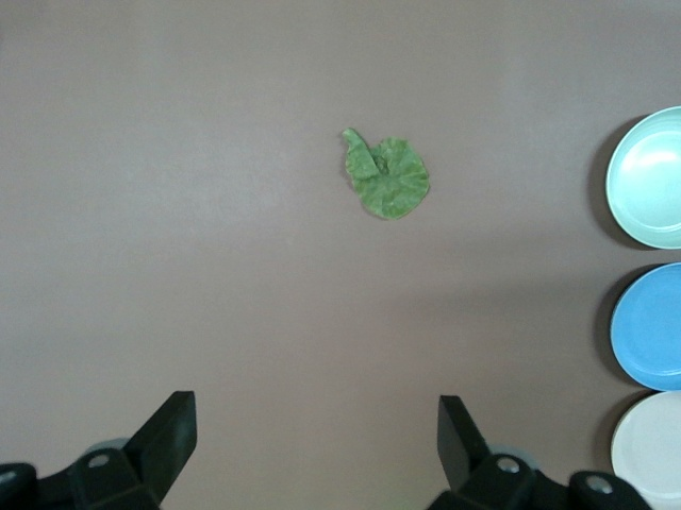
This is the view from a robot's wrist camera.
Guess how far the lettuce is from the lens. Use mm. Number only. 595
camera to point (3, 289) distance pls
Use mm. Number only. 634
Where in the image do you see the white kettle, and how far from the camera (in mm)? no white kettle visible
